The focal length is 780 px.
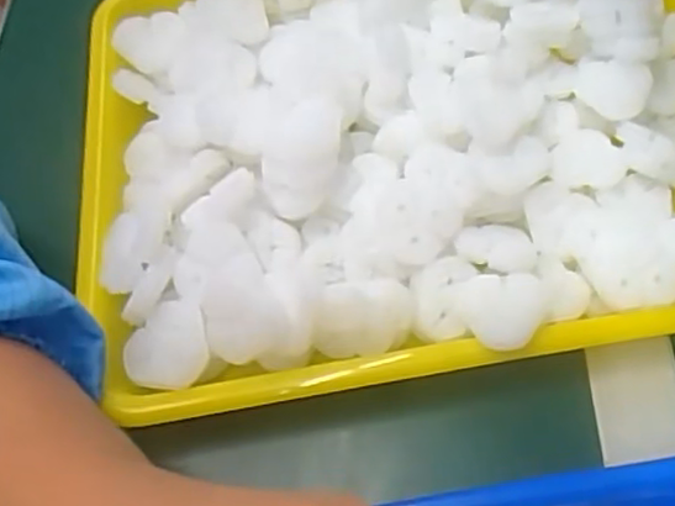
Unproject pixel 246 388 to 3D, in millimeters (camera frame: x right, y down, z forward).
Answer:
(-34, 54, 323)

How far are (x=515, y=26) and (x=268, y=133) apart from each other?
0.139 meters

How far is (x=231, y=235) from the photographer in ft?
1.120

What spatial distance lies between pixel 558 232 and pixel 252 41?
19.1 centimetres

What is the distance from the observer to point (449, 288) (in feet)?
1.114

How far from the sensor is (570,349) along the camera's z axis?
31.6 centimetres

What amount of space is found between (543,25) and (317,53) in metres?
0.116

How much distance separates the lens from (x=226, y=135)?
373 millimetres

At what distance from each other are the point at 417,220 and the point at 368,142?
68 mm

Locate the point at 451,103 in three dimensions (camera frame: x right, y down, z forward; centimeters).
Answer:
(5.5, -7.0, 35.9)

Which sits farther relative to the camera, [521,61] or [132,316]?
[521,61]

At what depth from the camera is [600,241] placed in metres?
0.337

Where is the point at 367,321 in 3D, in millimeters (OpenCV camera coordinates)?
(15, 28, 329)

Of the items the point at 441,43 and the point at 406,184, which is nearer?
the point at 406,184

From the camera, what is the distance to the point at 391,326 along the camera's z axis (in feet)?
1.094

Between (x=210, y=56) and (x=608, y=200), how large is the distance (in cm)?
21.3

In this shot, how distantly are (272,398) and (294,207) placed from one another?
3.36 inches

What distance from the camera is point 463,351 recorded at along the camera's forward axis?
1.043 feet

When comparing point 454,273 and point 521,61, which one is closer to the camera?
point 454,273

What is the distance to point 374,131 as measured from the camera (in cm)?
38.7

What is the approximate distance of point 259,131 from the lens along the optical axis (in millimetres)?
371
